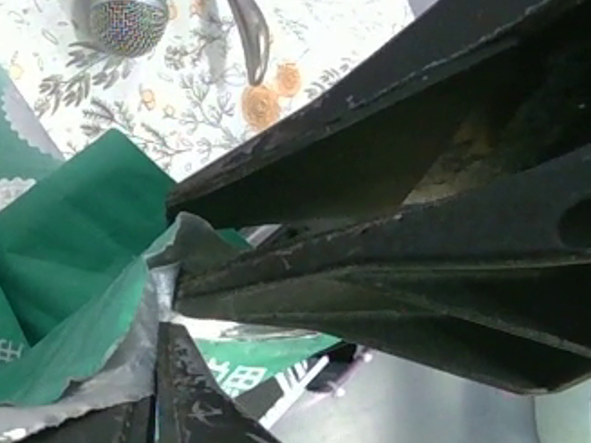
Which has the lower depth value, point (91, 69) or point (87, 433)?
Answer: Point (87, 433) is closer to the camera.
Which has the lower depth value, point (243, 434) or point (429, 149)?
Answer: Point (243, 434) is closer to the camera.
Which has the lower depth value, point (394, 223) or point (201, 113)?
Answer: Point (394, 223) is closer to the camera.
Estimate, in the real 3D scene, the distance from point (394, 223) to point (201, 113). Report lengths in inches.
Answer: My estimate is 17.5 inches.
Find the distance between point (87, 37) and the camera. Report lengths in inches.
Answer: 19.4 inches.
